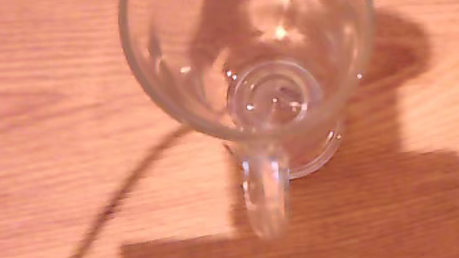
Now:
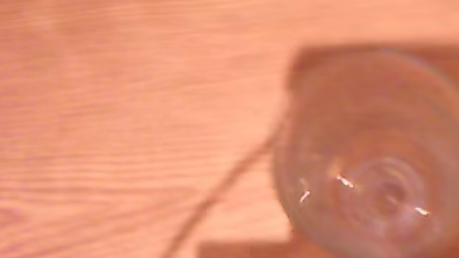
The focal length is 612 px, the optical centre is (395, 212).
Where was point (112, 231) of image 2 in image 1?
out of view
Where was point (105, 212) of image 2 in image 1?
out of view
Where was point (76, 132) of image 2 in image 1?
out of view
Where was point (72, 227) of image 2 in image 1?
out of view
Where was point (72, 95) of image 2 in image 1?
out of view
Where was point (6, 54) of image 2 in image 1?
out of view
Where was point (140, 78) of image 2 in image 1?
out of view
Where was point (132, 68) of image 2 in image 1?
out of view
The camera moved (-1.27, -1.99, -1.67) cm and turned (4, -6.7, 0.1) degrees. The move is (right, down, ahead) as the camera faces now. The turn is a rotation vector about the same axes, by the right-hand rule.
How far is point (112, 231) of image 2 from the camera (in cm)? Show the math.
Match in image 1: out of view, so can't triangulate
Depth by eye ≈ 28.4 cm
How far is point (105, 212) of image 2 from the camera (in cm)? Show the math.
Match in image 1: out of view, so can't triangulate
Depth by eye ≈ 28.6 cm
